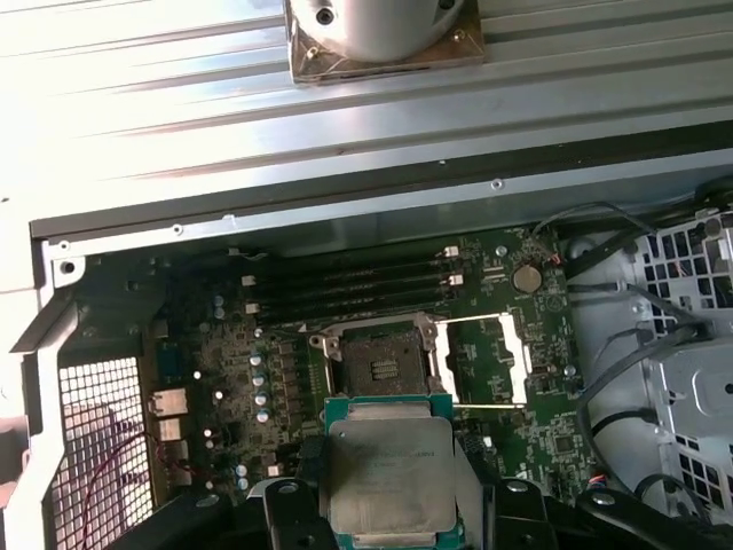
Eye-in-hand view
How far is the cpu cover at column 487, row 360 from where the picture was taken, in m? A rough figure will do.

Close to 0.33m.

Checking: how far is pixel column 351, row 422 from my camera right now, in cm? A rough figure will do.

It's roughly 16cm from the lens.

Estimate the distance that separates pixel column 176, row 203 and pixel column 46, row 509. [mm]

I get 146mm.

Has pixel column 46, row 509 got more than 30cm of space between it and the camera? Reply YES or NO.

NO

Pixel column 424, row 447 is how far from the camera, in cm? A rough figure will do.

The camera is 16cm from pixel column 424, row 447.

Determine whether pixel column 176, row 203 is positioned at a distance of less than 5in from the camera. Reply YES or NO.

NO

